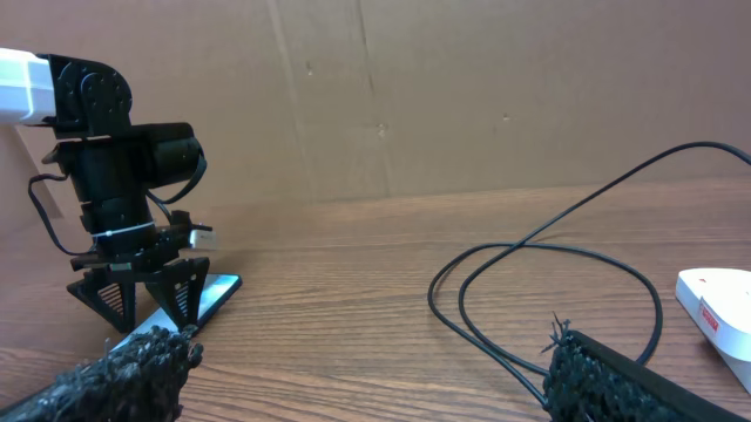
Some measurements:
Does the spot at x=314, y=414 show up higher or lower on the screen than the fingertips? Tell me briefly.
The spot at x=314, y=414 is lower in the frame.
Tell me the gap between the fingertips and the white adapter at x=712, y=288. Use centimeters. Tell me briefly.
33.3 cm away.
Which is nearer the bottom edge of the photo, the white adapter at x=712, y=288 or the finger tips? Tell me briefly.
The finger tips are closer to the bottom edge than the white adapter at x=712, y=288.
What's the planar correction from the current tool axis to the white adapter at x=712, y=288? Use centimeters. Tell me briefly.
Go 26.4 cm to the right and 10.7 cm down.
